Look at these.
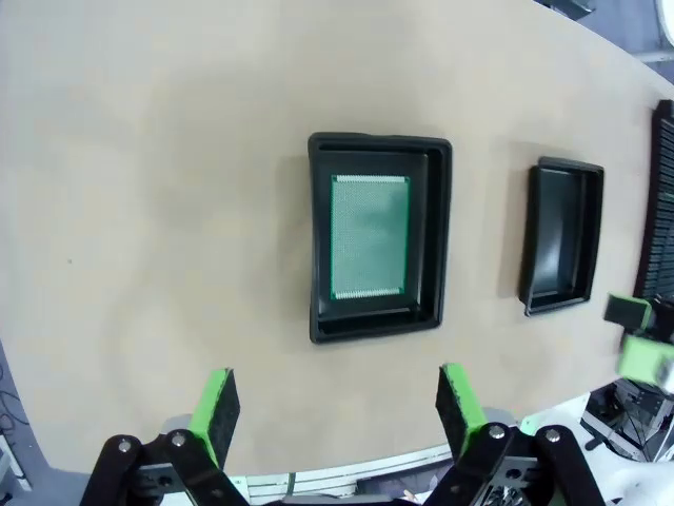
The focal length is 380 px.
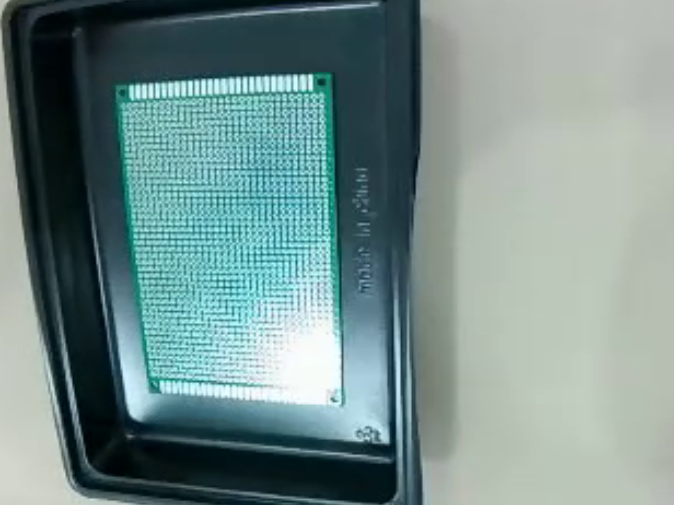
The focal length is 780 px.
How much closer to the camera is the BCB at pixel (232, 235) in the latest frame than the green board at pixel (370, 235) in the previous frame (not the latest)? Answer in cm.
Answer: 9.7 centimetres.
